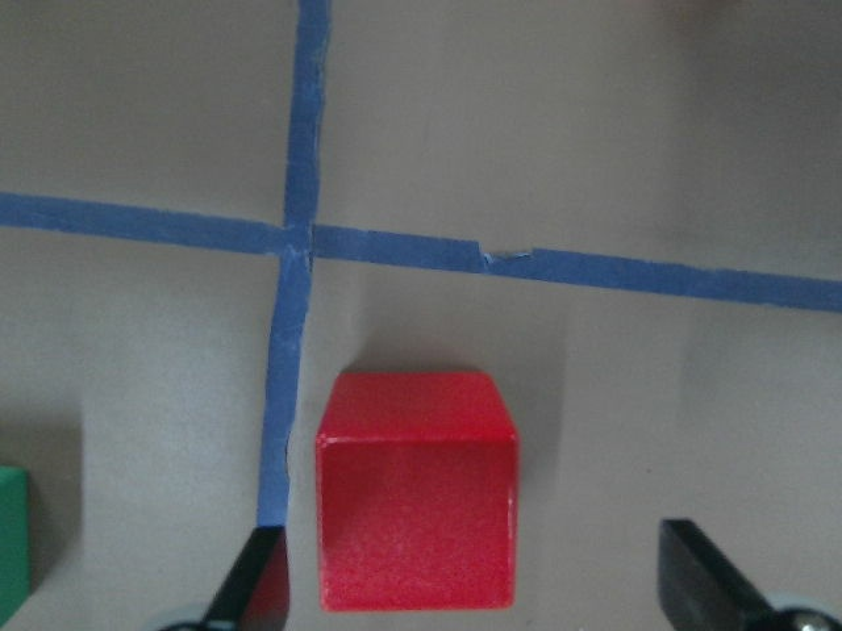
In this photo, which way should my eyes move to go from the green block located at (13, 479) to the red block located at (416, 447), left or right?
right
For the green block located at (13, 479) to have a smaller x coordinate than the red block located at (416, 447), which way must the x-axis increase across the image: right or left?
right
